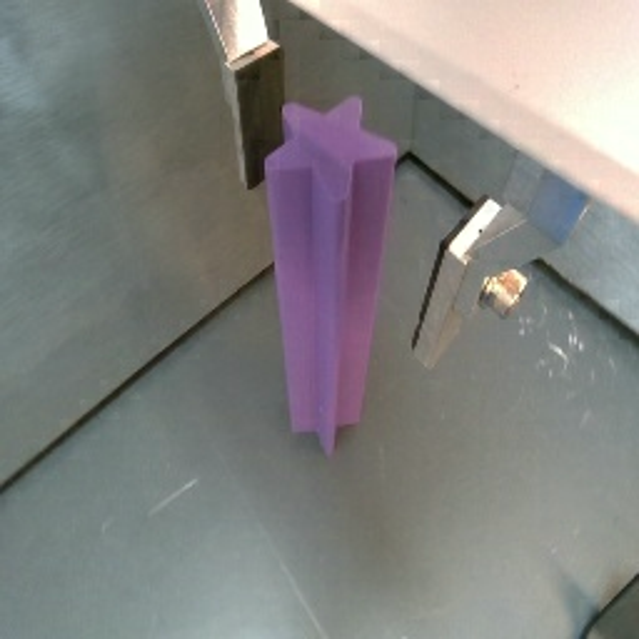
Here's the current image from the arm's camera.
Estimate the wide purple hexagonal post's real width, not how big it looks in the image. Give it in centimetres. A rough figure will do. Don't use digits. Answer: Four centimetres
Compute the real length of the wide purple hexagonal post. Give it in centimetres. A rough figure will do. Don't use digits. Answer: Fifteen centimetres
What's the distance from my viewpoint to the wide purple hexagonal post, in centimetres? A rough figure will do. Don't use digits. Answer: Twelve centimetres
